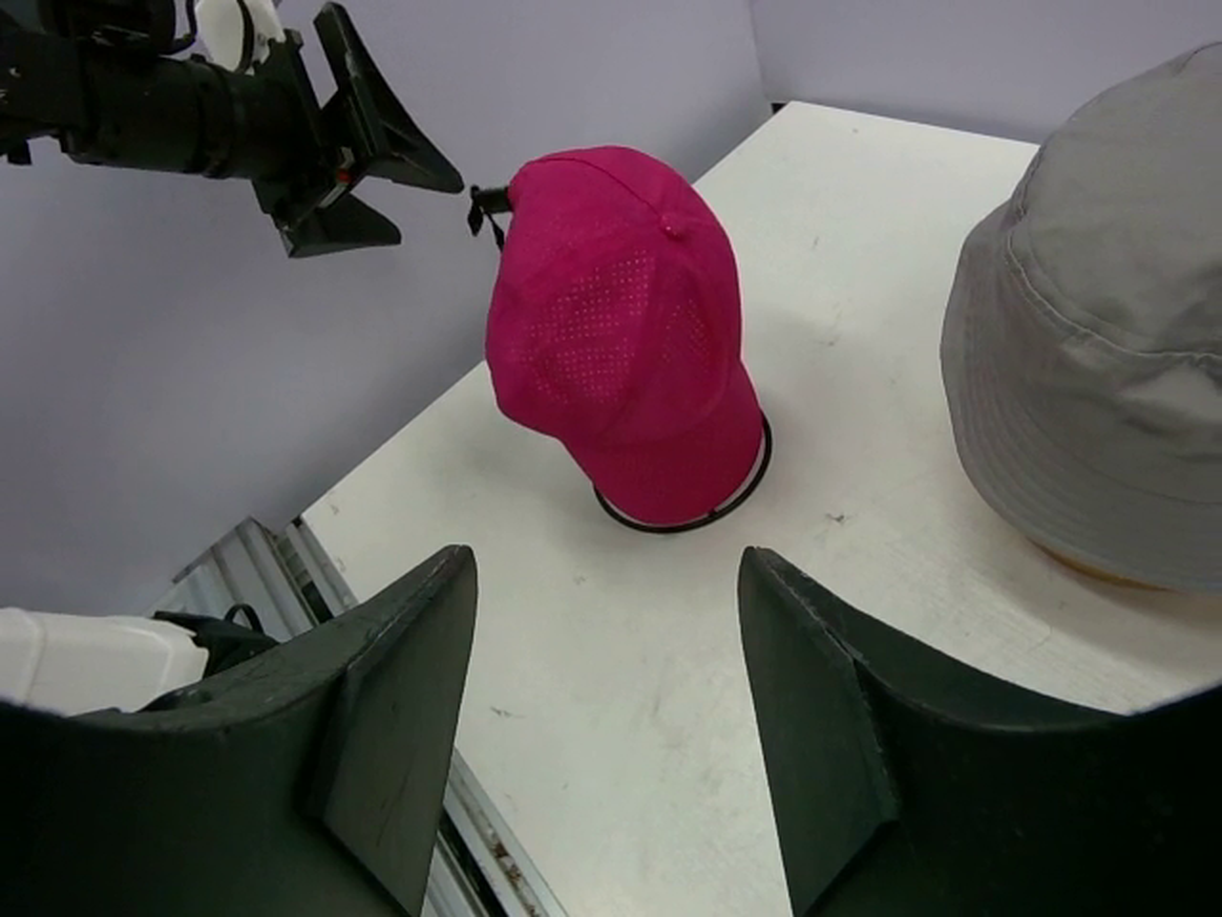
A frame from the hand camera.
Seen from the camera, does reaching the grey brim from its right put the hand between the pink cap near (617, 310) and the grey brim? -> No
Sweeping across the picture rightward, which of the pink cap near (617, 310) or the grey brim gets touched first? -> The pink cap
